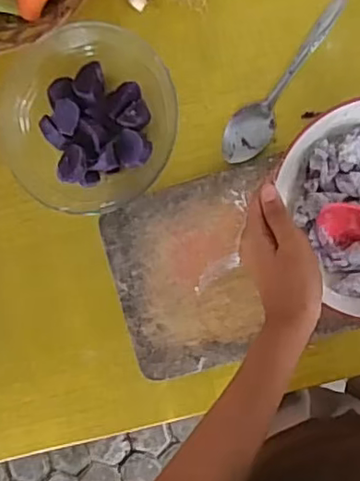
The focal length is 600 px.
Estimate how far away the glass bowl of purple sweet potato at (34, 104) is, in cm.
53.9
